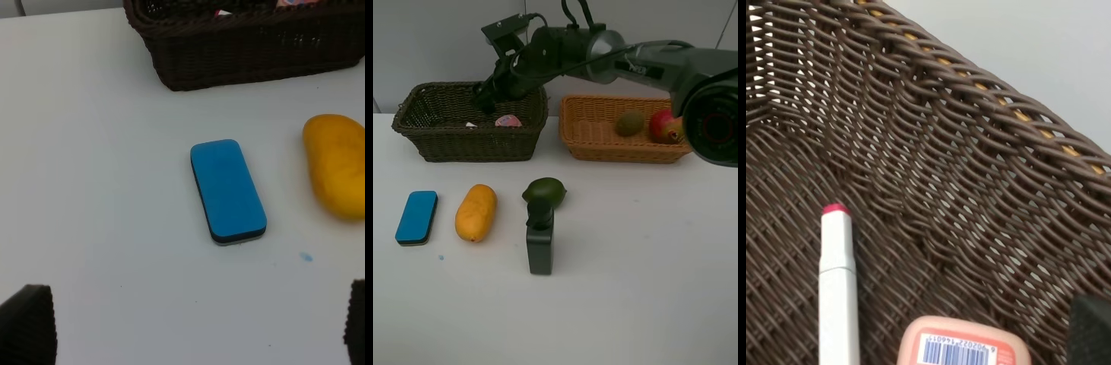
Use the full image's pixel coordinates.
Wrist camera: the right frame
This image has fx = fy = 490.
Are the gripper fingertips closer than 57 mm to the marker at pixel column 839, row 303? no
